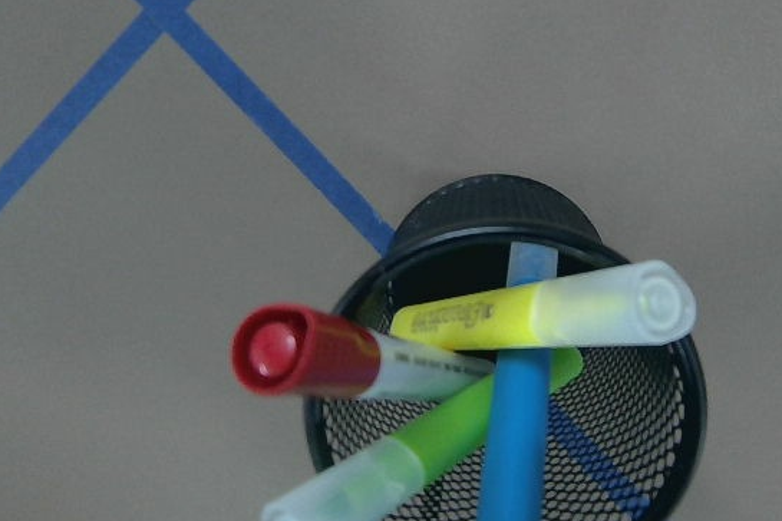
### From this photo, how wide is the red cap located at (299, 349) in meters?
~0.015 m

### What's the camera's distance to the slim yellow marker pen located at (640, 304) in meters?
~0.124 m

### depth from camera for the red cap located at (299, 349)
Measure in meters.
~0.112 m

